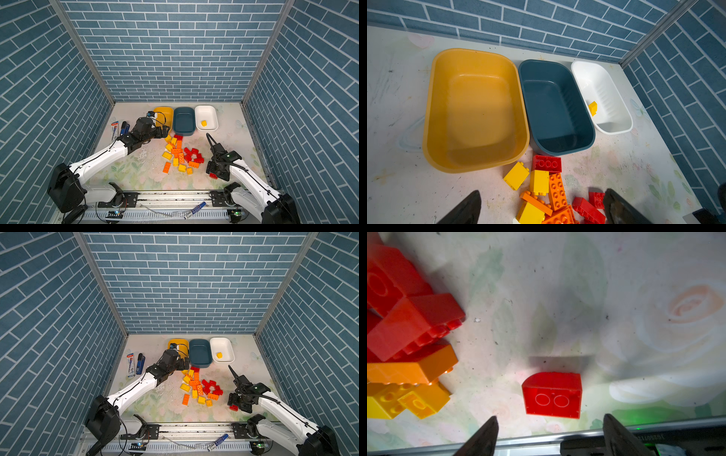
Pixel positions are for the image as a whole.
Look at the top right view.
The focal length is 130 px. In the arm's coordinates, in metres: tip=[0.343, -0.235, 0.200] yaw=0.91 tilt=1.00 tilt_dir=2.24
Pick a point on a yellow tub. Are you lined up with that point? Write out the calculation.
Yellow tub: pixel (433, 108)
Spot straight below the gripper: (506, 194)
Gap right in the picture ≈ -0.145 m
Gap up in the picture ≈ 0.121 m
Picture right, in the arm's axes = (cos(yaw), sin(yaw)) = (cos(0.91), sin(0.91)) = (0.614, 0.790)
Picture up, in the arm's axes = (-sin(yaw), cos(yaw)) = (-0.790, 0.614)
Move = gap right × picture right + gap up × picture up = -0.145 × (0.614, 0.790) + 0.121 × (-0.790, 0.614) = (-0.185, -0.040) m
Goal = tip + move = (0.343, -0.235) + (-0.185, -0.040) = (0.158, -0.275) m
Length of the move = √((-0.185)² + (-0.040)²) = 0.189 m
Lined up (within 0.02 m)? 0.189 ≥ 0.02, so no
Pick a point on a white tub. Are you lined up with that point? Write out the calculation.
White tub: pixel (619, 108)
Spot straight below the gripper: (506, 194)
Gap right in the picture ≈ 0.323 m
Gap up in the picture ≈ 0.226 m
Picture right, in the arm's axes = (cos(yaw), sin(yaw)) = (cos(0.91), sin(0.91)) = (0.614, 0.790)
Picture up, in the arm's axes = (-sin(yaw), cos(yaw)) = (-0.790, 0.614)
Move = gap right × picture right + gap up × picture up = 0.323 × (0.614, 0.790) + 0.226 × (-0.790, 0.614) = (0.020, 0.394) m
Goal = tip + move = (0.343, -0.235) + (0.020, 0.394) = (0.363, 0.159) m
Length of the move = √(0.020² + 0.394²) = 0.395 m
Lined up (within 0.02 m)? 0.395 ≥ 0.02, so no
